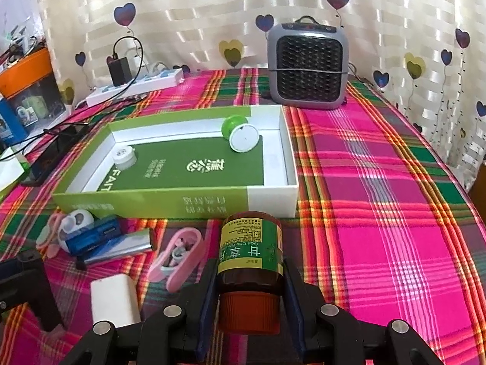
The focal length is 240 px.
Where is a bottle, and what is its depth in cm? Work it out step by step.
Position in the image: (250, 269)
Endpoints: (217, 271), (283, 273)
Size in the image = √((283 − 217)² + (273 − 271)²) = 66 px
Actual size ≈ 2.9 cm
Distance = focal length × actual size ÷ size in the image = 240 × 2.9 ÷ 66 = 10.5 cm
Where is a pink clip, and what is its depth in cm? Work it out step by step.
Position in the image: (183, 254)
Endpoints: (165, 249), (193, 270)
Size in the image = √((193 − 165)² + (270 − 249)²) = 35 px
Actual size ≈ 2.5 cm
Distance = focal length × actual size ÷ size in the image = 240 × 2.5 ÷ 35 = 17.1 cm
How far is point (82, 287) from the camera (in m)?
0.154
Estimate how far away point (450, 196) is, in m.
0.197
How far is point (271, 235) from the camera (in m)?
0.109
